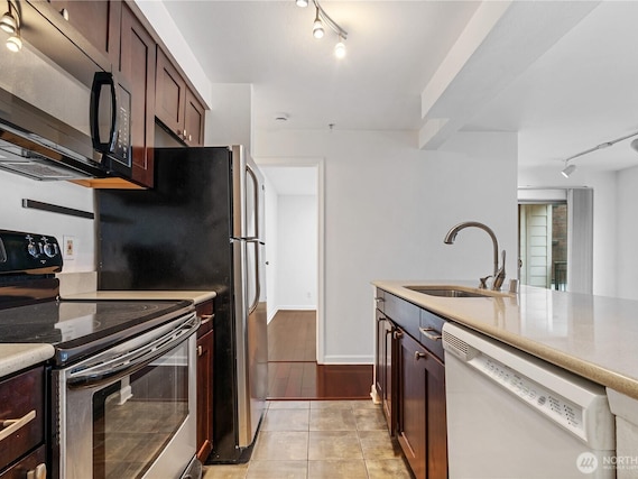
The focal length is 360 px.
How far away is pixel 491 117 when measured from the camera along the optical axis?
132 inches

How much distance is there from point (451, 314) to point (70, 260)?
164 cm

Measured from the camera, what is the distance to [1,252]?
1.23 metres

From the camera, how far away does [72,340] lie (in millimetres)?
817

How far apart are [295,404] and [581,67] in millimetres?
3029

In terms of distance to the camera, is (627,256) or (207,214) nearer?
(207,214)

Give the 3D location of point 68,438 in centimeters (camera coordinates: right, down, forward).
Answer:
(-55, 44, 80)

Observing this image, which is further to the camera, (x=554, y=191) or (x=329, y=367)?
(x=554, y=191)

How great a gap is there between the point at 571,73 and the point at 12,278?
3.33m

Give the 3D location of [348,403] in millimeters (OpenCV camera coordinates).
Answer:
(211, 1181, 2611)

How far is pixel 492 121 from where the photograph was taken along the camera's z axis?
348 centimetres

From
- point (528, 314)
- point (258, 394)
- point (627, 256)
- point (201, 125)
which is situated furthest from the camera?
point (627, 256)

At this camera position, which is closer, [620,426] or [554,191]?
[620,426]

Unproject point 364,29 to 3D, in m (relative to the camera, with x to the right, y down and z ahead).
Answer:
(0.26, -1.16, 2.01)

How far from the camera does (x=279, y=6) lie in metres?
1.82

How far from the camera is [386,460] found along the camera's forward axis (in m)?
1.87

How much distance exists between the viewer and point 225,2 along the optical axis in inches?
70.7

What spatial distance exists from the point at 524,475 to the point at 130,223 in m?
1.87

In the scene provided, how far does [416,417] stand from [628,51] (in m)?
2.49

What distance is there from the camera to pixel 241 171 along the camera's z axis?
6.18 ft

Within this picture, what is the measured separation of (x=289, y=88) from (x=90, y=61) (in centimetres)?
171

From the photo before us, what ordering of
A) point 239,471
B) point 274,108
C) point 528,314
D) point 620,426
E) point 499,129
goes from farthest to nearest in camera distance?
point 499,129, point 274,108, point 239,471, point 528,314, point 620,426

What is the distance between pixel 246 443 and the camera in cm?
187
